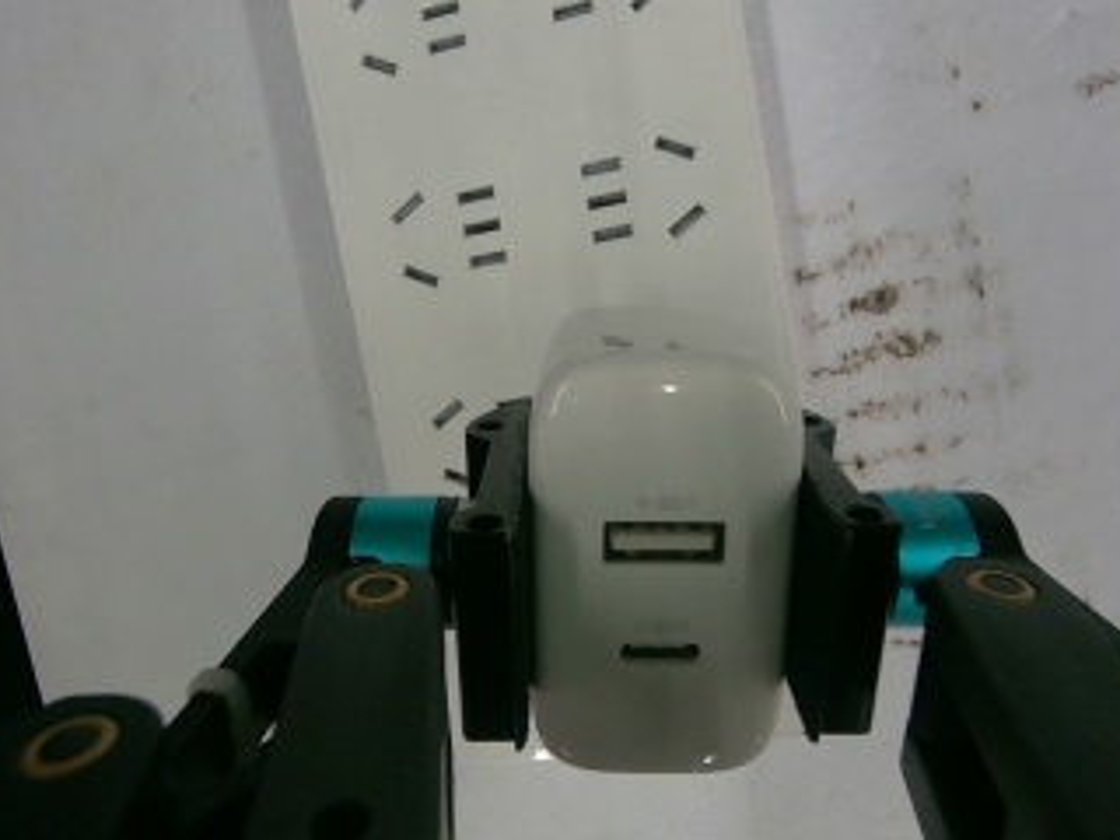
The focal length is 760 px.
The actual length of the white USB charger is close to 0.052 m.
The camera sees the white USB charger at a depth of 0.088 m.
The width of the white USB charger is 0.030 m.
